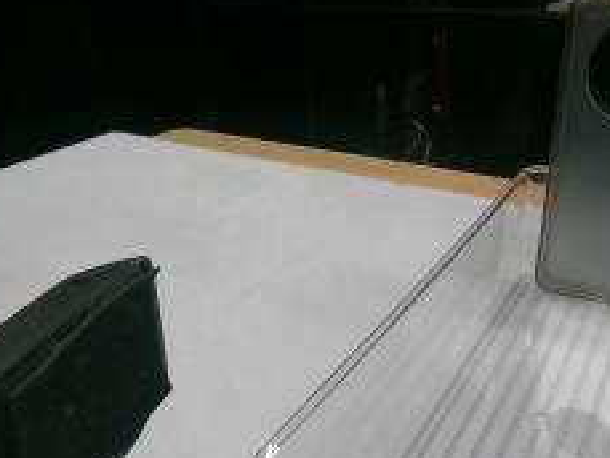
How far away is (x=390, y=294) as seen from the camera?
0.36 m

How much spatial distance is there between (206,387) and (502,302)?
0.17 meters

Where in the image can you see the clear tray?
(368,382)

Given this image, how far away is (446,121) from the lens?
2.14m

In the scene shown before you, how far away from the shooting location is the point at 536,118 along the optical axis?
67.00 inches

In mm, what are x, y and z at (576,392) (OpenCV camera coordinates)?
(130, 78, 256)

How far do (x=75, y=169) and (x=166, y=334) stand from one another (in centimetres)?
33.8

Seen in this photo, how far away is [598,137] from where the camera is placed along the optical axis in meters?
0.29

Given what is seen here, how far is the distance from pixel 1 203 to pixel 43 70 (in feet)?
3.17

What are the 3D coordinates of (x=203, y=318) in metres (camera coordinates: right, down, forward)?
(-0.058, 0.053, 0.354)

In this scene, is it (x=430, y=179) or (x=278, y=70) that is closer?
(x=430, y=179)

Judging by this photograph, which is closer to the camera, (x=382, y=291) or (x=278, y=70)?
(x=382, y=291)

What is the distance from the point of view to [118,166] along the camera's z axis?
2.033 feet

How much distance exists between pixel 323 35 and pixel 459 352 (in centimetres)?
143.8

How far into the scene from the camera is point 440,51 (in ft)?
6.79

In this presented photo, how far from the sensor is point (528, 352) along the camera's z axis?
0.940ft

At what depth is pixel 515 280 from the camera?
344 mm

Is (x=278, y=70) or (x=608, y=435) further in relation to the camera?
(x=278, y=70)
